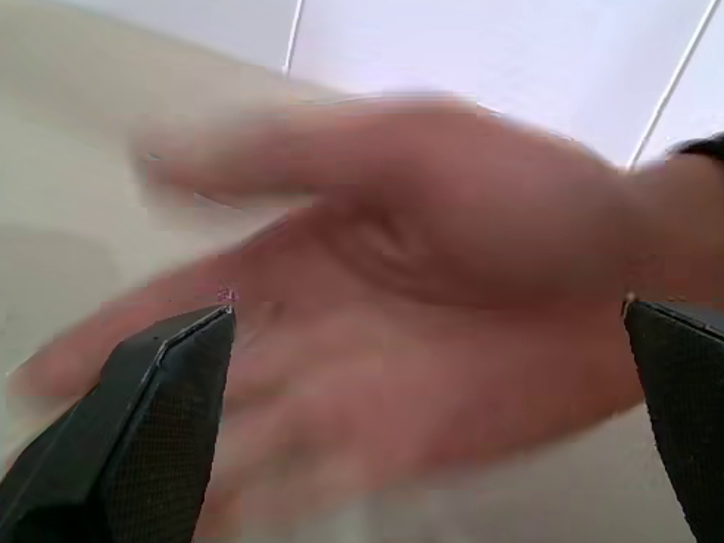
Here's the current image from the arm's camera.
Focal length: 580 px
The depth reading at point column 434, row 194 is 13.2 cm.
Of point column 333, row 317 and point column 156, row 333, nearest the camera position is point column 156, row 333.
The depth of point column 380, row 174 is 13.4 cm.
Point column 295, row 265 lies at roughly 15.6 cm from the camera.
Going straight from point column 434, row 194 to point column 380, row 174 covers 1.3 cm.
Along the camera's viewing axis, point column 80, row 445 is 6.2 cm out.
